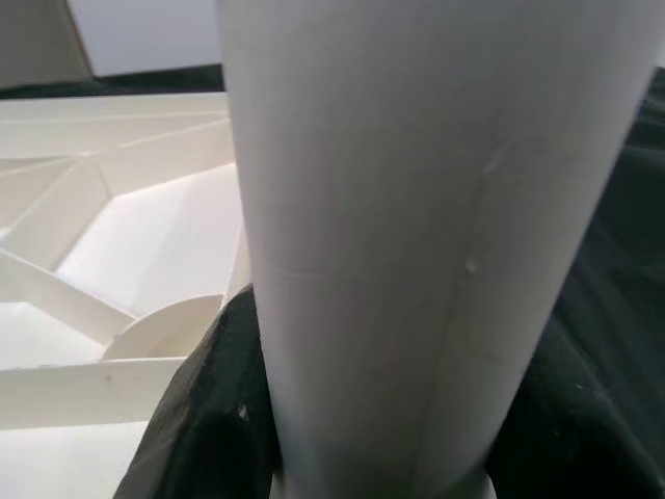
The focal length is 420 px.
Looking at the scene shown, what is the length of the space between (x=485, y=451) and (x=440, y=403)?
0.015m

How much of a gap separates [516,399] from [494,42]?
0.046 meters

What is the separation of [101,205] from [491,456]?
0.276 metres

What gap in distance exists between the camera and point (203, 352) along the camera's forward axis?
0.063m

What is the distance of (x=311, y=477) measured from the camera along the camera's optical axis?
6.3 centimetres

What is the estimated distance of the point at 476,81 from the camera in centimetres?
4.2

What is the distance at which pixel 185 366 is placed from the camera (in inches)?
2.54

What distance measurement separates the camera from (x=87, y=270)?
0.212m

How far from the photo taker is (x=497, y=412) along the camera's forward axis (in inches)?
2.26

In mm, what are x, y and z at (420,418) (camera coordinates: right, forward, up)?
(11, 54, -22)

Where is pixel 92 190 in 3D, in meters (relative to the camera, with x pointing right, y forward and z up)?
(-0.153, 0.268, 0.035)

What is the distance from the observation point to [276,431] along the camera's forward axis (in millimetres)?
63

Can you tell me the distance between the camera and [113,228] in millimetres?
250

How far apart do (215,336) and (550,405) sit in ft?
0.159

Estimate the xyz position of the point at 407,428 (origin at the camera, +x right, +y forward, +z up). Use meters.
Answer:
(0.010, 0.054, -0.024)

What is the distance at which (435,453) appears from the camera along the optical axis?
0.186ft

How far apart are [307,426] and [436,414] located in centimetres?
1.8
